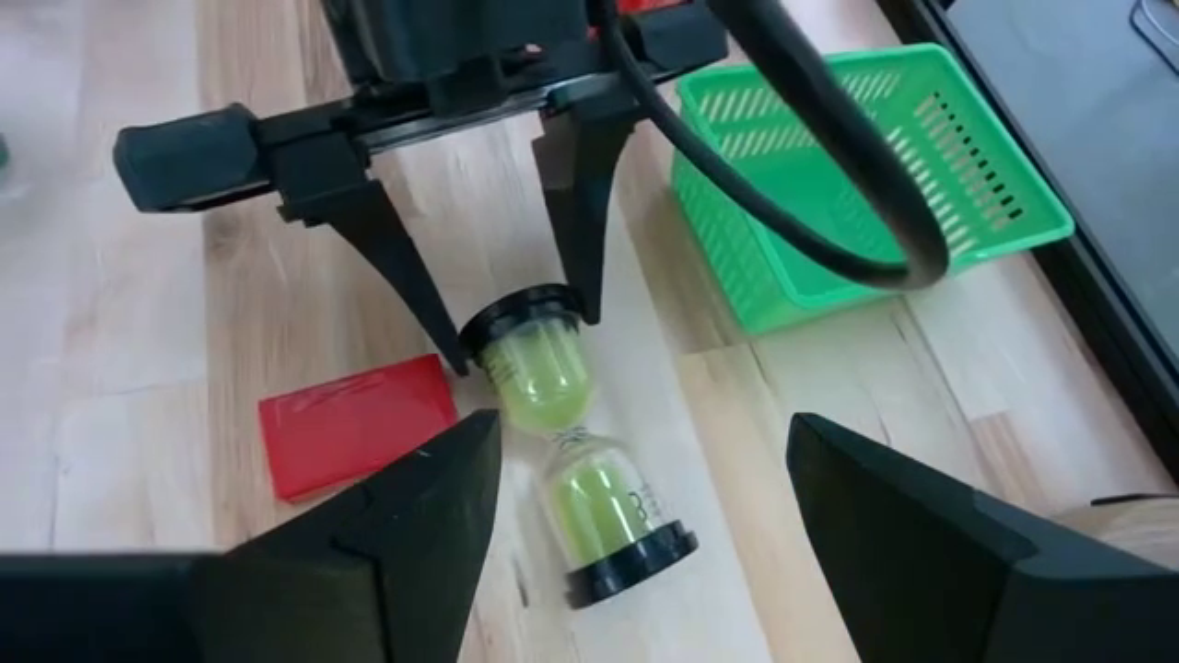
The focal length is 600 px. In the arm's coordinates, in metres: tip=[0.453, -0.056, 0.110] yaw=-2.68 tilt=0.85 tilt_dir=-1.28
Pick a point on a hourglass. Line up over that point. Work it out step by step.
Hourglass: at (573, 459)
Spot straight below the gripper: (561, 527)
Error right in the picture ≈ 0.003 m
Error up in the picture ≈ 0.022 m
Picture right, in the arm's axes = (cos(yaw), sin(yaw)) = (cos(-2.68), sin(-2.68)) = (-0.895, -0.445)
Picture up, in the arm's axes = (-sin(yaw), cos(yaw)) = (0.445, -0.895)
Move = error right × picture right + error up × picture up = 0.003 × (-0.895, -0.445) + 0.022 × (0.445, -0.895) = (0.007, -0.021) m
Target = tip + move = (0.453, -0.056) + (0.007, -0.021) = (0.460, -0.077) m
Length of the move = √(0.007² + (-0.021)²) = 0.022 m
Already lined up (within 0.02 m)? 0.022 ≥ 0.02, so no
